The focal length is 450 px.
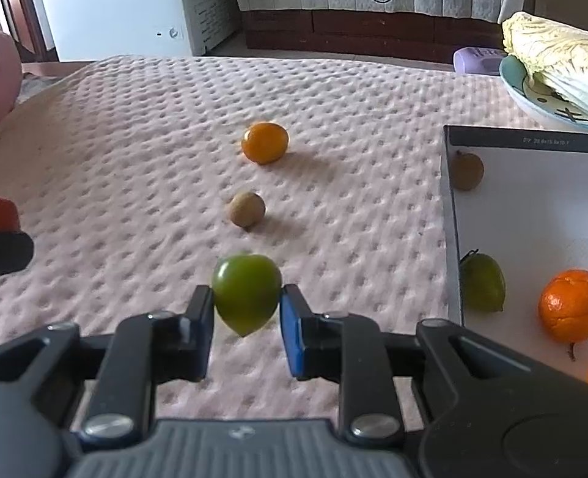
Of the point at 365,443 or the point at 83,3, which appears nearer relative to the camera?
the point at 365,443

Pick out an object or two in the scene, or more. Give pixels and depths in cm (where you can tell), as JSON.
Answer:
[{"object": "brown fruit", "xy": [467, 170], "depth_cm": 30.5}, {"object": "green fruit", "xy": [244, 292], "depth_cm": 14.5}, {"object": "grey box", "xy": [452, 200]}]

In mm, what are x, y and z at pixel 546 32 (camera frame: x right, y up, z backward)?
(262, 196, -372)

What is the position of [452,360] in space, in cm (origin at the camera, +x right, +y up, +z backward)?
(2.9, -2.3, -7.8)

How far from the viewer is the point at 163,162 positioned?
0.375 meters

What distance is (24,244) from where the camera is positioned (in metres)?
0.183

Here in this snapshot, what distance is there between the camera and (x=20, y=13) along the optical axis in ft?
5.912

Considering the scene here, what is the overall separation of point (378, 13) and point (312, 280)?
62.65 inches

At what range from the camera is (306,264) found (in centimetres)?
27.5

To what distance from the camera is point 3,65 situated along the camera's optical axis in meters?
0.439

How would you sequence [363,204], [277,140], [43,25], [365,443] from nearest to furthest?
[365,443] → [363,204] → [277,140] → [43,25]

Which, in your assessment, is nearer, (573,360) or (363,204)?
(573,360)

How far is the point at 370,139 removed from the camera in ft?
1.235

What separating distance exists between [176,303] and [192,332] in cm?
16.6

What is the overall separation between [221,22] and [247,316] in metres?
2.002

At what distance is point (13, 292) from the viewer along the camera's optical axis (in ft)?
0.871

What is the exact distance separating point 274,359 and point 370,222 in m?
0.119

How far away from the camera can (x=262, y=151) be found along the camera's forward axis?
13.83 inches
